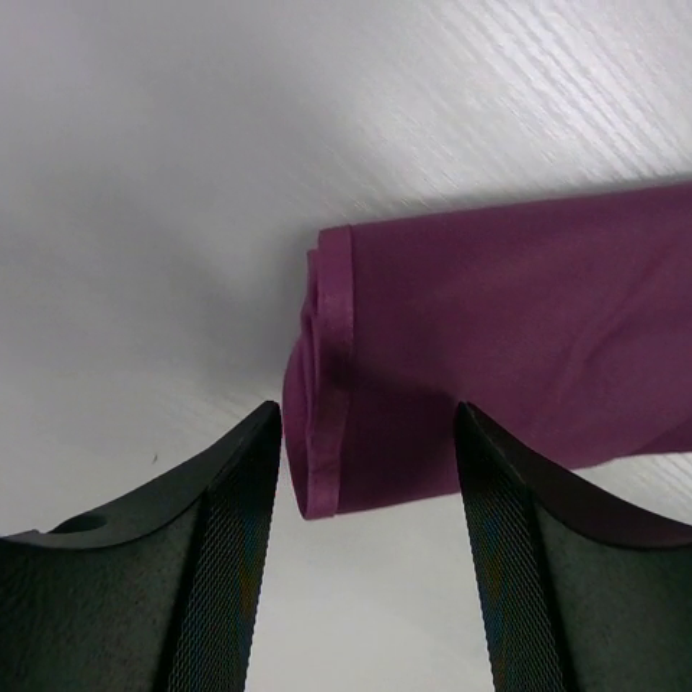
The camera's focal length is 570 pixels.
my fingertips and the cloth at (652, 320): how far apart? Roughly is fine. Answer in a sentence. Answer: The distance from the fingertips to the cloth is 8 cm.
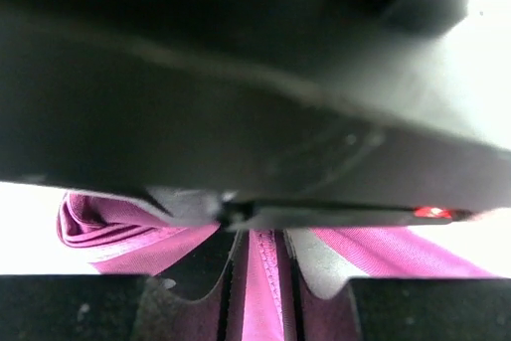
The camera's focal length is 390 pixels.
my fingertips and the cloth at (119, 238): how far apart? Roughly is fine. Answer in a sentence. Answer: The distance from the fingertips to the cloth is 6 cm.
